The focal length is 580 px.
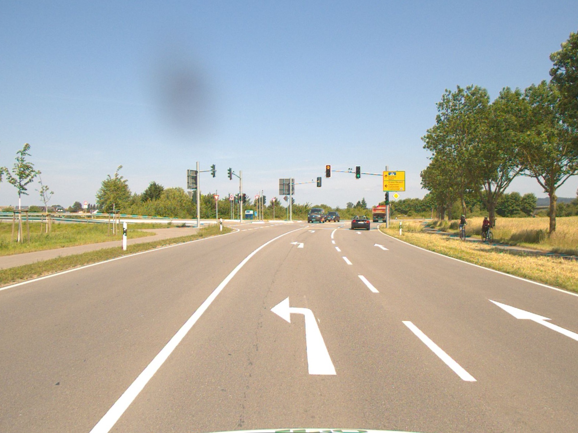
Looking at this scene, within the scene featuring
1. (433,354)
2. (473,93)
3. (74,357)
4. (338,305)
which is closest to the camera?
(74,357)

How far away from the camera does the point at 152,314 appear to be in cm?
862

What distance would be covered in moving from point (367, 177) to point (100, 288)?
50138mm

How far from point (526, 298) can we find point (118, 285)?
796 cm

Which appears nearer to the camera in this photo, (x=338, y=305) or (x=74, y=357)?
(x=74, y=357)

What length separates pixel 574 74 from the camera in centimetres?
2406

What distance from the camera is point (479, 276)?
48.2 feet

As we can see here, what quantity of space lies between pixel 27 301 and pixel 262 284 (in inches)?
179

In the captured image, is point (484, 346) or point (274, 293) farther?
point (274, 293)

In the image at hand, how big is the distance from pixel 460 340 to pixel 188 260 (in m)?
12.1

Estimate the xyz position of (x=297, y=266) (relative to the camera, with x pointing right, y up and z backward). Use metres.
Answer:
(0.25, -1.35, -16.31)

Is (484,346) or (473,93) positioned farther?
(473,93)

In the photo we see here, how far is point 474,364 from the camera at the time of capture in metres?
6.00

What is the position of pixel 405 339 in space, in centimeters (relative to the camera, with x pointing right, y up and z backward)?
(144, -145, -724)

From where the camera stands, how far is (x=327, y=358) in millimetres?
6145

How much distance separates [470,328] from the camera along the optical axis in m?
7.90

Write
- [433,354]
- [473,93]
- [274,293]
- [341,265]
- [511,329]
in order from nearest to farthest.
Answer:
[433,354] → [511,329] → [274,293] → [341,265] → [473,93]

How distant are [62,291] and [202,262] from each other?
6545 mm

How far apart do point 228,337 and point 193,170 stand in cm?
5073

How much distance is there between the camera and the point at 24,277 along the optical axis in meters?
13.0

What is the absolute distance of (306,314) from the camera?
9238mm

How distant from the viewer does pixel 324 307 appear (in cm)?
960

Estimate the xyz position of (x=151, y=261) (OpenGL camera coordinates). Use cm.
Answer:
(-417, -128, -1766)
